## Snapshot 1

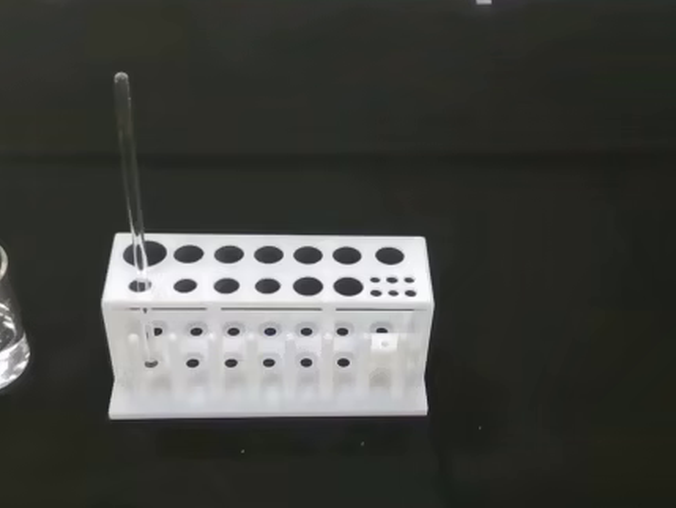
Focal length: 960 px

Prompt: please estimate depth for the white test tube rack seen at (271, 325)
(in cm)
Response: 67.7

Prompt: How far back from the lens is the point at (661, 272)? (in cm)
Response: 84.0

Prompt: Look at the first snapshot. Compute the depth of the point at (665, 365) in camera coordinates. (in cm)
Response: 76.0

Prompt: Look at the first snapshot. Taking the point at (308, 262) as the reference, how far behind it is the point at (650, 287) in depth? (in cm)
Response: 12.6

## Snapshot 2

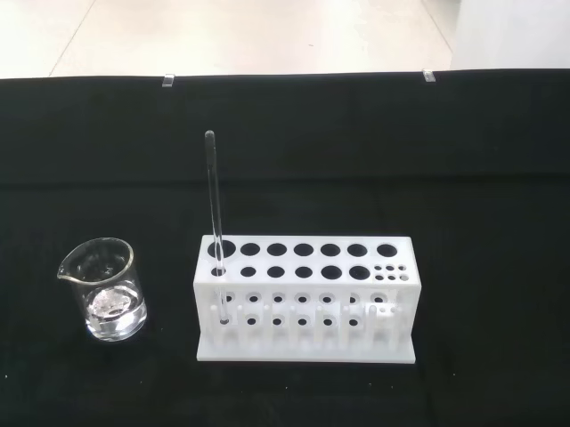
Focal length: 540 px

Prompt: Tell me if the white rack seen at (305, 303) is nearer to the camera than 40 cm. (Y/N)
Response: N.

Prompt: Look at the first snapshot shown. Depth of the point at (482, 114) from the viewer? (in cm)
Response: 100.5

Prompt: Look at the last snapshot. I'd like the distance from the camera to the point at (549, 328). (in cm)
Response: 61.2

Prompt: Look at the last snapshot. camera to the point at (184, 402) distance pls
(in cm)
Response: 54.2

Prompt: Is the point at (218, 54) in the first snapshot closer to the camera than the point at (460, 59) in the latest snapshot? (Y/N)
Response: Y.

